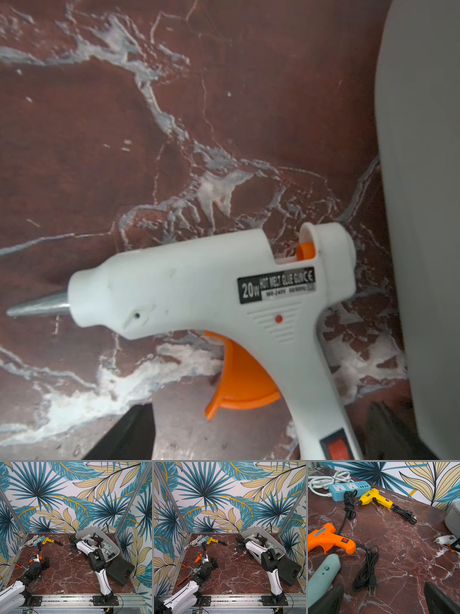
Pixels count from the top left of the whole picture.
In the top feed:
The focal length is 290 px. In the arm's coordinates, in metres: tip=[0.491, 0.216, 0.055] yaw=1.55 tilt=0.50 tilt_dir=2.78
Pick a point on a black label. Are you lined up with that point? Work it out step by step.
Black label: at (276, 286)
Spot straight below the gripper: (250, 390)
Gap right in the picture ≈ 0.008 m
Gap up in the picture ≈ 0.040 m
Picture right, in the arm's axes = (cos(yaw), sin(yaw)) = (cos(1.55), sin(1.55)) = (0.021, 1.000)
Picture up, in the arm's axes = (-sin(yaw), cos(yaw)) = (-1.000, 0.021)
Move = gap right × picture right + gap up × picture up = 0.008 × (0.021, 1.000) + 0.040 × (-1.000, 0.021) = (-0.040, 0.009) m
Goal = tip + move = (0.491, 0.216) + (-0.040, 0.009) = (0.451, 0.225) m
Distance to move = √((-0.040)² + 0.009²) = 0.041 m
Lined up (within 0.02 m)? 0.041 ≥ 0.02, so no
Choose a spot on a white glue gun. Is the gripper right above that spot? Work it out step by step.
White glue gun: at (210, 290)
Spot straight below the gripper: (250, 390)
Gap right in the picture ≈ -0.016 m
Gap up in the picture ≈ 0.039 m
Picture right, in the arm's axes = (cos(yaw), sin(yaw)) = (cos(1.55), sin(1.55)) = (0.021, 1.000)
Picture up, in the arm's axes = (-sin(yaw), cos(yaw)) = (-1.000, 0.021)
Move = gap right × picture right + gap up × picture up = -0.016 × (0.021, 1.000) + 0.039 × (-1.000, 0.021) = (-0.039, -0.015) m
Goal = tip + move = (0.491, 0.216) + (-0.039, -0.015) = (0.452, 0.201) m
Distance to move = √((-0.039)² + (-0.015)²) = 0.042 m
Lined up (within 0.02 m)? 0.042 ≥ 0.02, so no
